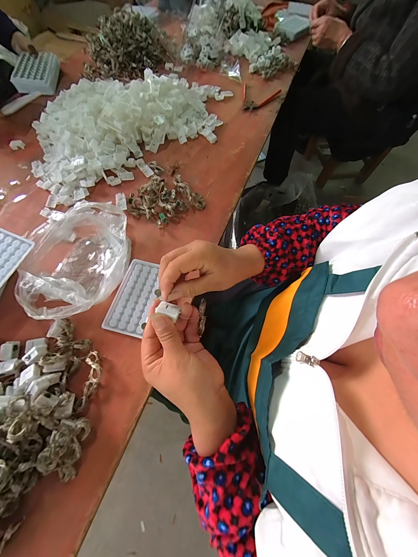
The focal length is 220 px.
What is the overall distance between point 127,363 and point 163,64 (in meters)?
0.866

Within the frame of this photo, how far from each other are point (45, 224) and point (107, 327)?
25.9cm

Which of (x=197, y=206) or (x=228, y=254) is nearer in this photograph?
(x=228, y=254)

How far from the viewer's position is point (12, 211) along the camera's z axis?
0.484 m

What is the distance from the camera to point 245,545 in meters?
0.251

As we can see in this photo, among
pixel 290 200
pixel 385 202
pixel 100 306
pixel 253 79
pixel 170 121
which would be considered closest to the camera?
pixel 385 202

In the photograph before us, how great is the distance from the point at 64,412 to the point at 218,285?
0.274m

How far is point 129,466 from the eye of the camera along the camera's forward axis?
2.557 ft

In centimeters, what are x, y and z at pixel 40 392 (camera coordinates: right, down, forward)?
(-22.2, 14.7, 33.2)

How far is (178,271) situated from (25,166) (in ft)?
1.756

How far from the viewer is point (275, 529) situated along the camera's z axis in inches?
8.63

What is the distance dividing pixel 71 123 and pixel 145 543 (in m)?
1.134

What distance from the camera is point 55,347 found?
38.1 centimetres

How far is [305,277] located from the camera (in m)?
0.303

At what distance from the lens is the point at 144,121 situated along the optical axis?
20.16 inches

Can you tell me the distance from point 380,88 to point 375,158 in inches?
19.22

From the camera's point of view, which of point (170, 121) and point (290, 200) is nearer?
point (170, 121)

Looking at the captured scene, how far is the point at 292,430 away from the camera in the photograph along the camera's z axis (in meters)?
0.225

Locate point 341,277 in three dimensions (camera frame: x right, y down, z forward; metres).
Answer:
(0.159, -0.004, 0.254)

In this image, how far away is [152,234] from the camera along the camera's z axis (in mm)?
454

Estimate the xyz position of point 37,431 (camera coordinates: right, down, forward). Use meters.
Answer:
(-0.215, 0.190, 0.321)

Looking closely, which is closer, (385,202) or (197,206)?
(385,202)

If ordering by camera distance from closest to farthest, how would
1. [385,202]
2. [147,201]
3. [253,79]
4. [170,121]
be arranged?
[385,202], [147,201], [170,121], [253,79]
